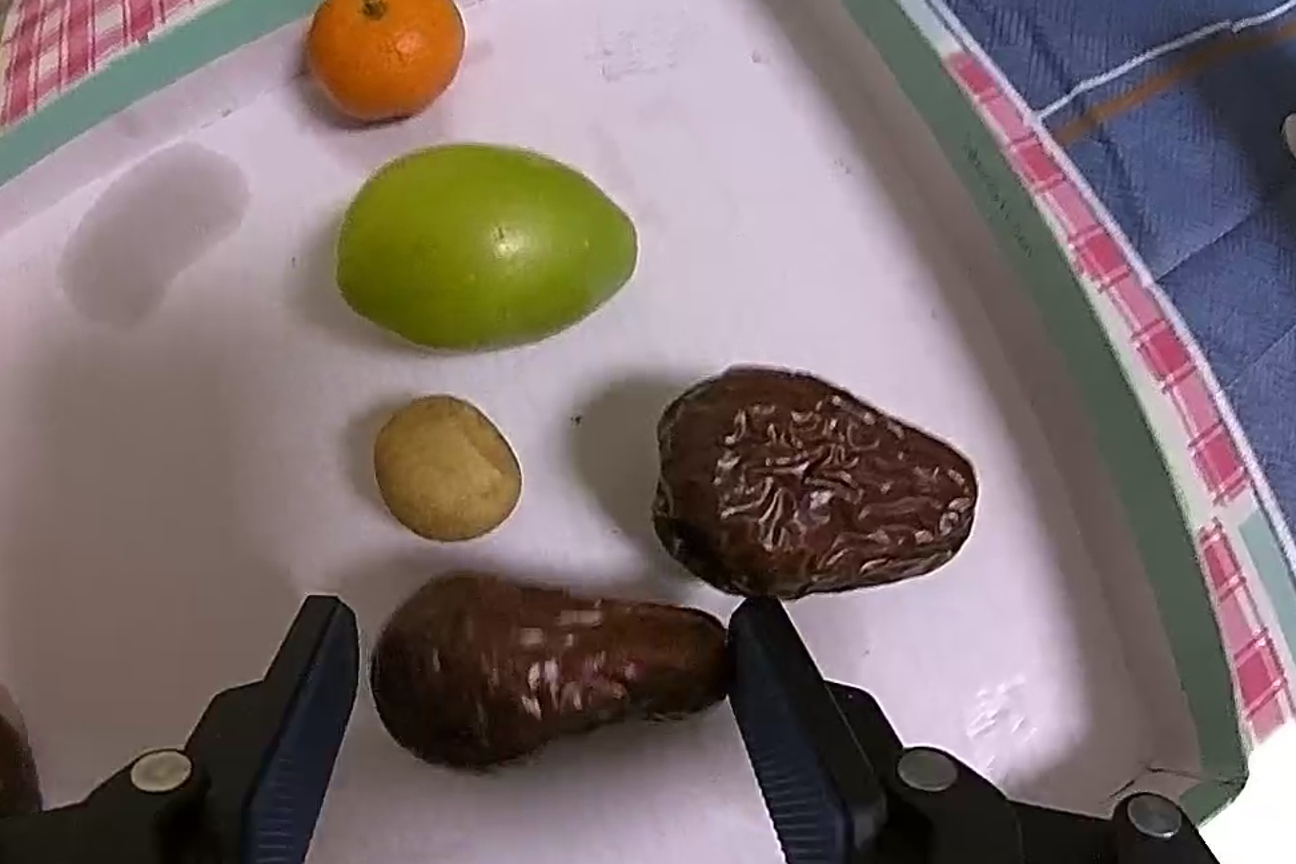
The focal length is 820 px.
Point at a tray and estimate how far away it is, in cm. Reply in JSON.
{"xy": [165, 406], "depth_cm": 17.2}
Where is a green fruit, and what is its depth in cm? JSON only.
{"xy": [461, 244], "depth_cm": 13.2}
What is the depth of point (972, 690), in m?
0.125
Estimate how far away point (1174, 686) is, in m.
0.105
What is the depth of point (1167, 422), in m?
0.132
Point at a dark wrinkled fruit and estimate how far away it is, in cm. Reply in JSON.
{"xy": [787, 485], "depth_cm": 11.4}
